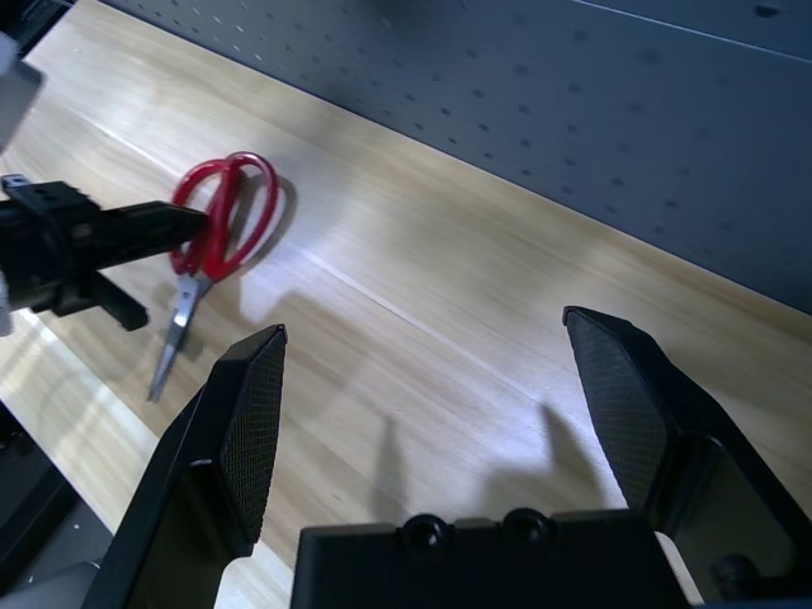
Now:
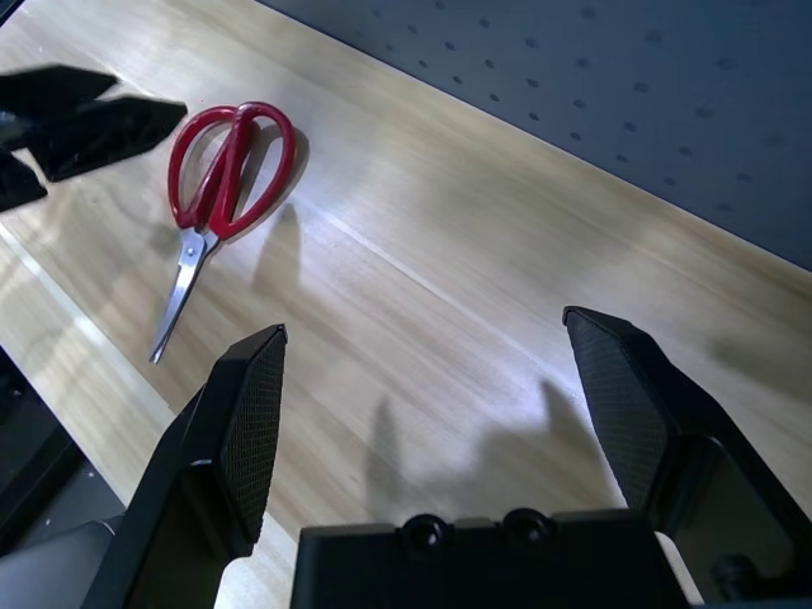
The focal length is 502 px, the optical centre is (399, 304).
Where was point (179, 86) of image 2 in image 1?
[165, 141]
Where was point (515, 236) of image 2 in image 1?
[478, 264]
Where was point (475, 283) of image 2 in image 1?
[443, 308]
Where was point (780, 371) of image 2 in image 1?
[719, 373]
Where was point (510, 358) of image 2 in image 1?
[478, 375]
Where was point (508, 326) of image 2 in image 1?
[475, 346]
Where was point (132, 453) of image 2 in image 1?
[128, 486]
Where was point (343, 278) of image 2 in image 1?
[322, 310]
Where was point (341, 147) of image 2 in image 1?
[317, 190]
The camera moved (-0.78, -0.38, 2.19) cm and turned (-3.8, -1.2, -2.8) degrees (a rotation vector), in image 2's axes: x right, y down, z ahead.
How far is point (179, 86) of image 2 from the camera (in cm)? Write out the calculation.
In image 1: (165, 141)
Lens distortion: small
Corrected for the turn = (165, 141) rotated by (3.8, 1.2, 2.8) degrees = (181, 94)
Parallax in y = 94 − 86 = 8 px, too small to triangulate
Depth ≈ 34.2 cm
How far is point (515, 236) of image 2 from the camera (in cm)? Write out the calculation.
In image 1: (478, 264)
Lens distortion: small
Corrected for the turn = (478, 264) rotated by (3.8, 1.2, 2.8) degrees = (492, 234)
Parallax in x = 492 − 515 = -23 px
Pixels from centre = 492 − 399 = 93 px
Depth = (focal length × move right − pixels from centre × move ahead) / parallax = (502 × (-0.78) − 93 × 2.19) / (-23) = (-391.56 − 203.67) / (-23) = -595.23 / (-23) = 25.9 cm
